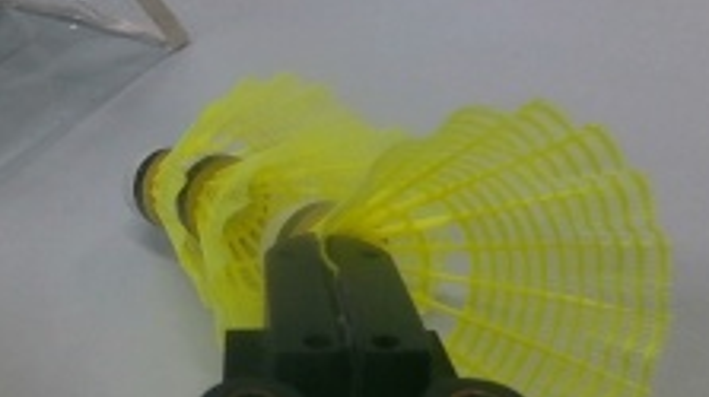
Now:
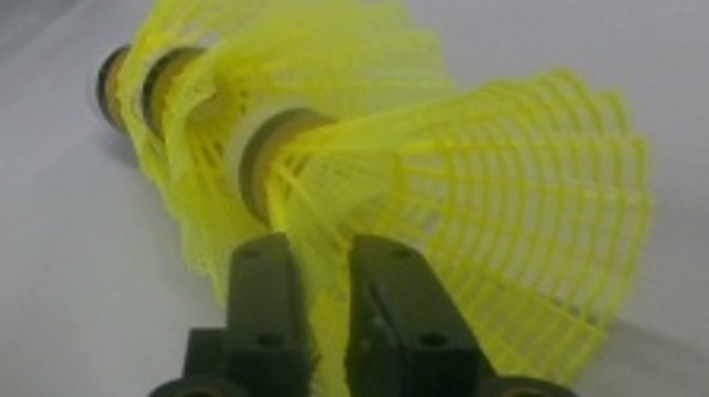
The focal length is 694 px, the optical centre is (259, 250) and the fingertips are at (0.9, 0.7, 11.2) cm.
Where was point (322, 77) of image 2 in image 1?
[336, 185]
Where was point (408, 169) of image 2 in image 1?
[431, 246]
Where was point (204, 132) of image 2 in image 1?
[231, 228]
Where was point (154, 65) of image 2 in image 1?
[189, 169]
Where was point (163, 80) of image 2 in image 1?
[197, 183]
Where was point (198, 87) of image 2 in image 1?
[235, 196]
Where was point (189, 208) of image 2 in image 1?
[221, 298]
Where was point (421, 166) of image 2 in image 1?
[442, 241]
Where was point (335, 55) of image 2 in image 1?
[345, 165]
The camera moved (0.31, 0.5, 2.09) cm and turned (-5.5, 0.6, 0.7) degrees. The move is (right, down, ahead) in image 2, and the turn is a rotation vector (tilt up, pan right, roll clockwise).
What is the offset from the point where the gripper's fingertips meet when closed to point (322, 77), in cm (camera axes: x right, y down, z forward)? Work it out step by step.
Match in image 1: (336, 185)
Lens distortion: small
Without the rotation = (336, 185) rotated by (5.5, -0.6, -0.7) degrees = (328, 116)
Disparity in y = 116 − 77 = 39 px
Pixels from centre = 116 − 250 = -134 px
Depth = (focal length × move down − pixels from centre × move ahead) ÷ disparity = (694 × 0.5 − (-134) × 2.09) ÷ 39 = (347 − (-280.06)) ÷ 39 = 627.06 ÷ 39 = 16.1 cm
Right of the camera = (x − centre x) × depth ÷ focal length = (322 − 259) × 16.1 ÷ 694 = 1.5 cm
Down from the camera = (y − centre y) × depth ÷ focal length = (77 − 250) × 16.1 ÷ 694 = -4.0 cm
From the fingertips = (right, down, depth) − fingertips = (1.5, -4.0, 16.1) − (0.9, 0.7, 11.2) = (0.6, -4.7, 4.9) cm
Would the fingertips close on that exact spot? no
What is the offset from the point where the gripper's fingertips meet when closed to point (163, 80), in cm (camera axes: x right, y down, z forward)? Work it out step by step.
Match in image 1: (197, 183)
Lens distortion: small
Without the rotation = (197, 183) rotated by (5.5, -0.6, -0.7) degrees = (188, 116)
Disparity in y = 116 − 80 = 36 px
Pixels from centre = 116 − 250 = -134 px
Depth = (focal length × move down − pixels from centre × move ahead) ÷ disparity = (694 × 0.5 − (-134) × 2.09) ÷ 36 = (347 − (-280.06)) ÷ 36 = 627.06 ÷ 36 = 17.4 cm
Right of the camera = (x − centre x) × depth ÷ focal length = (163 − 259) × 17.4 ÷ 694 = -2.4 cm
Down from the camera = (y − centre y) × depth ÷ focal length = (80 − 250) × 17.4 ÷ 694 = -4.3 cm
From the fingertips = (right, down, depth) − fingertips = (-2.4, -4.3, 17.4) − (0.9, 0.7, 11.2) = (-3.3, -5.0, 6.2) cm
Would the fingertips close on that exact spot? no
